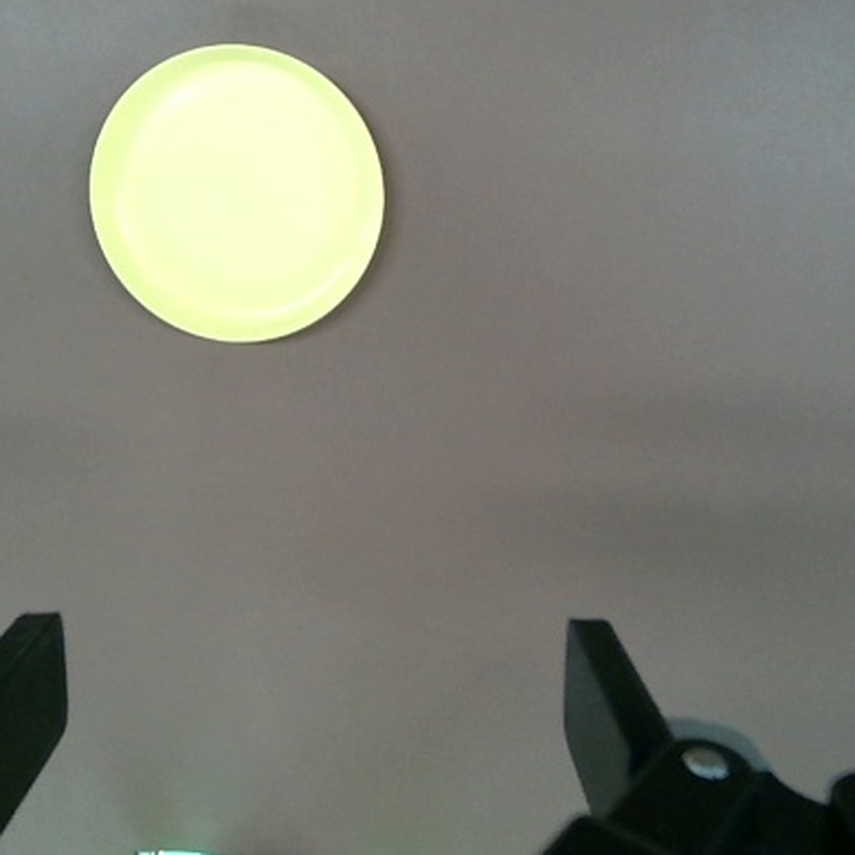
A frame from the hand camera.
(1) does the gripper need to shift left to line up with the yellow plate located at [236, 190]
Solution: Yes
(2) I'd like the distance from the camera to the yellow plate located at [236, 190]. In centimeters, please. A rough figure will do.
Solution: 54 centimetres
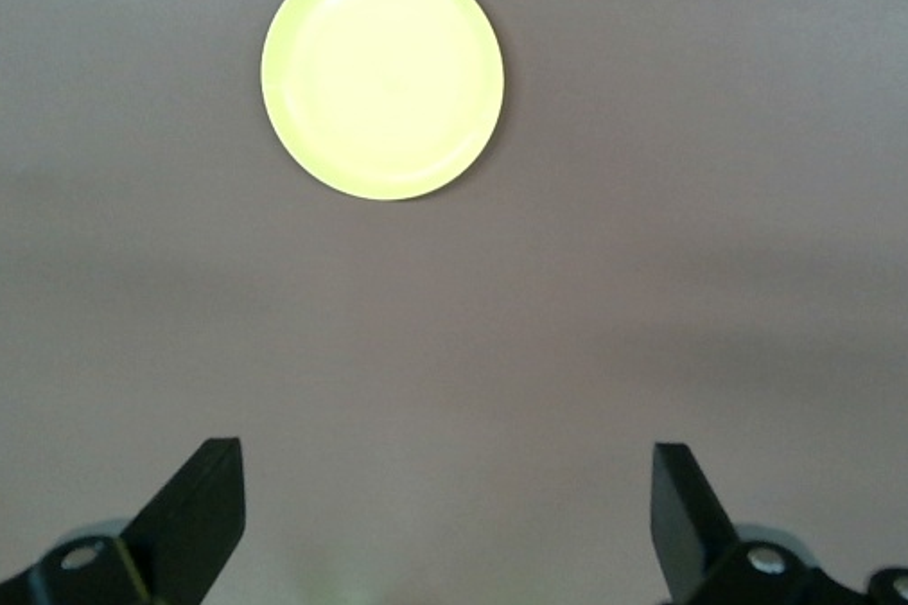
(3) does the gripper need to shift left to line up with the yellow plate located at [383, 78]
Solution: Yes
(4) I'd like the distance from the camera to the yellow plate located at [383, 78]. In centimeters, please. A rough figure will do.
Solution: 54 centimetres
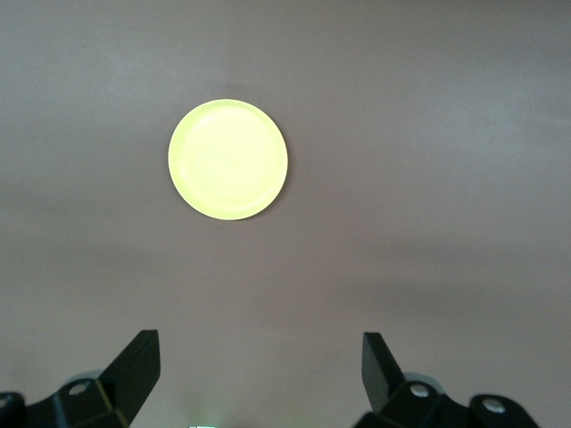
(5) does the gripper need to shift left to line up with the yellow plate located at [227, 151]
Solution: Yes
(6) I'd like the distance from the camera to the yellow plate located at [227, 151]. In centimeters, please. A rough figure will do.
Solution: 54 centimetres
